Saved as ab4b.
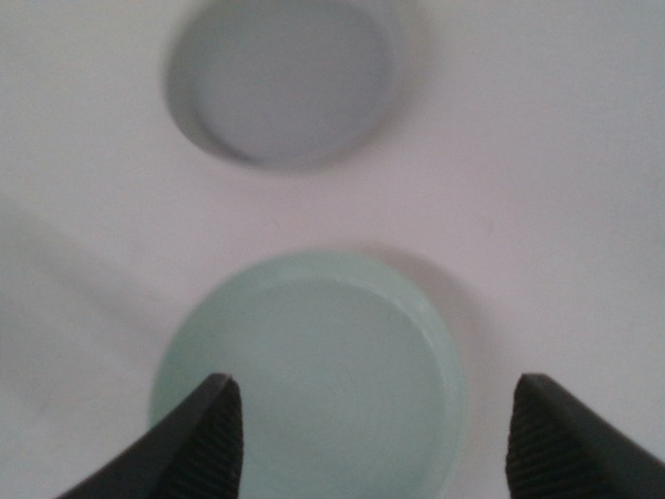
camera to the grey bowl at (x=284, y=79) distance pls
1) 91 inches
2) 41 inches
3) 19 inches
3
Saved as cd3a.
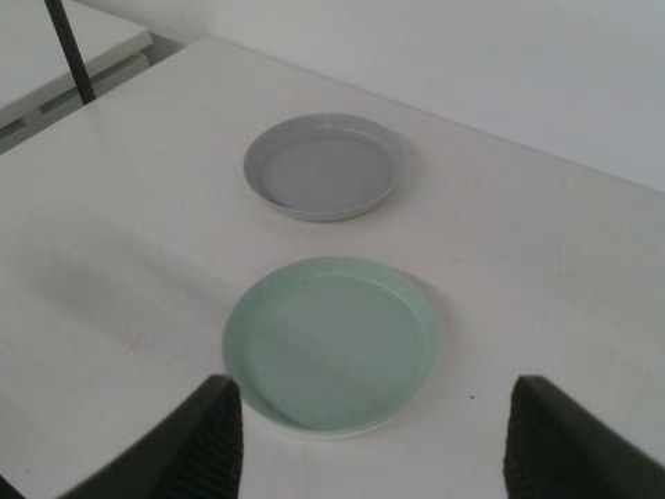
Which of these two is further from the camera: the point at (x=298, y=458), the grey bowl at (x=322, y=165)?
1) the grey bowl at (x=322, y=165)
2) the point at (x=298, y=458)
1
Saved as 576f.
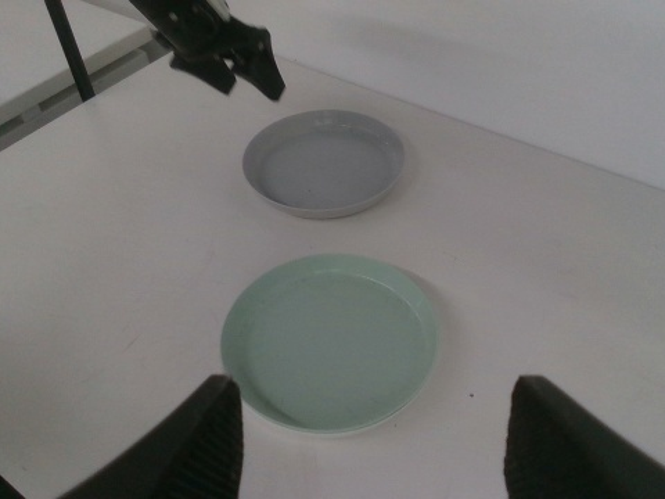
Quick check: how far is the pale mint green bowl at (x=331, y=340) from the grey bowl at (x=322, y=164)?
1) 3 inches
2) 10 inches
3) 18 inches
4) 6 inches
2
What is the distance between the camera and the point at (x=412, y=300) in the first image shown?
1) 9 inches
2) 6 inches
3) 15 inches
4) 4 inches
3
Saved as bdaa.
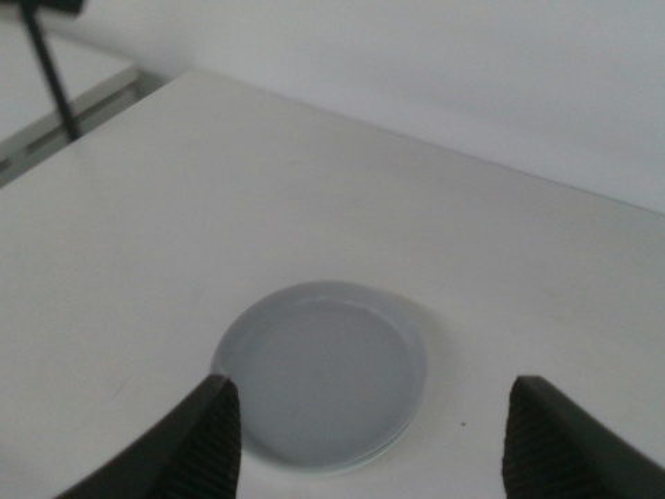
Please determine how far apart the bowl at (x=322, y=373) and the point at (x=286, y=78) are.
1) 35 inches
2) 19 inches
2
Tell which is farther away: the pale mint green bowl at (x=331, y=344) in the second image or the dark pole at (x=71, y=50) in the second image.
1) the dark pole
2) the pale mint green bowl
1
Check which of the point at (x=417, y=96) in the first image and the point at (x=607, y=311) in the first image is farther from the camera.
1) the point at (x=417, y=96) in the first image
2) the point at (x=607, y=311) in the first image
1
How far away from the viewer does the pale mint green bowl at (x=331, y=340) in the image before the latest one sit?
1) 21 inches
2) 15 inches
1
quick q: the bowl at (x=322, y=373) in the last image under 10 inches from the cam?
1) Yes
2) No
2
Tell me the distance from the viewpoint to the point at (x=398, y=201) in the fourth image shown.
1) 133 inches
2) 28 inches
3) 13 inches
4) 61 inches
2
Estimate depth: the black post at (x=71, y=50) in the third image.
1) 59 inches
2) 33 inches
2
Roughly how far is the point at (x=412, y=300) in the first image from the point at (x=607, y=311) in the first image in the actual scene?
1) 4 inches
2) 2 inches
1
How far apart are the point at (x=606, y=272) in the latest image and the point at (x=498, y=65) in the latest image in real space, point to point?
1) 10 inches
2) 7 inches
1
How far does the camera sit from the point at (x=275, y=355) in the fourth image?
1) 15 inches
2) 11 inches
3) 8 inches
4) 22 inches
4
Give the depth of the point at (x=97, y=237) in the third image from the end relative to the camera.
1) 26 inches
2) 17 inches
1
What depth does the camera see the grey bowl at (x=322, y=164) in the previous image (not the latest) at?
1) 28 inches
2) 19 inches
1
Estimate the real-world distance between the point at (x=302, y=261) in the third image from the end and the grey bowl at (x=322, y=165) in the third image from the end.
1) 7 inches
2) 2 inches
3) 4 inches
1
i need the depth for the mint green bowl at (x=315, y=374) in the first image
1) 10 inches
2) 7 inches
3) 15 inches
3
